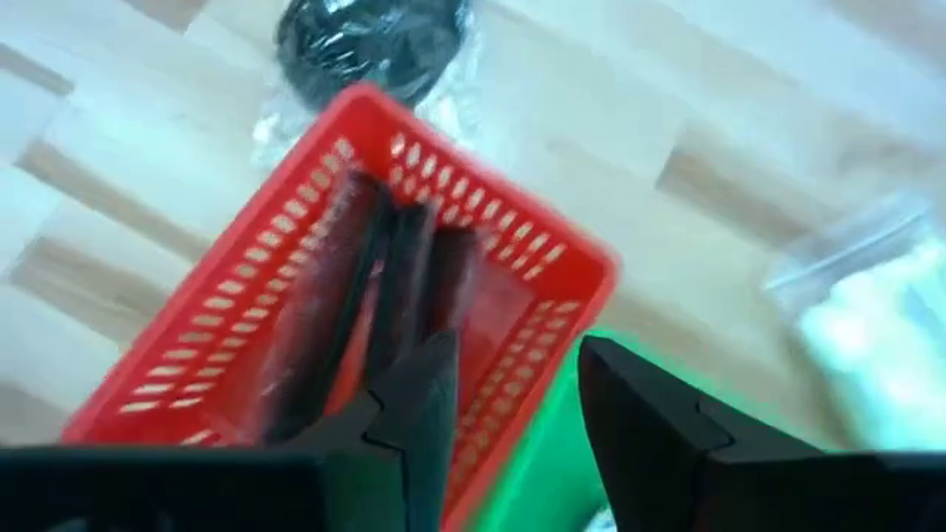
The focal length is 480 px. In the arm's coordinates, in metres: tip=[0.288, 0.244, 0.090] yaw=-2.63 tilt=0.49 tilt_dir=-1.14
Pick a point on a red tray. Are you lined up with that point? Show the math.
Red tray: at (444, 296)
Spot straight below the gripper: (488, 340)
Gap right in the image ≈ -0.019 m
Gap up in the image ≈ 0.017 m
Image right, in the arm's axes = (cos(yaw), sin(yaw)) = (cos(-2.63), sin(-2.63)) = (-0.872, -0.490)
Image up, in the arm's axes = (-sin(yaw), cos(yaw)) = (0.490, -0.872)
Move = gap right × image right + gap up × image up = -0.019 × (-0.872, -0.490) + 0.017 × (0.490, -0.872) = (0.025, -0.006) m
New position = tip + move = (0.288, 0.244) + (0.025, -0.006) = (0.313, 0.238) m
Length of the move = √(0.025² + (-0.006)²) = 0.026 m
Lined up (within 0.02 m)? 0.026 ≥ 0.02, so no
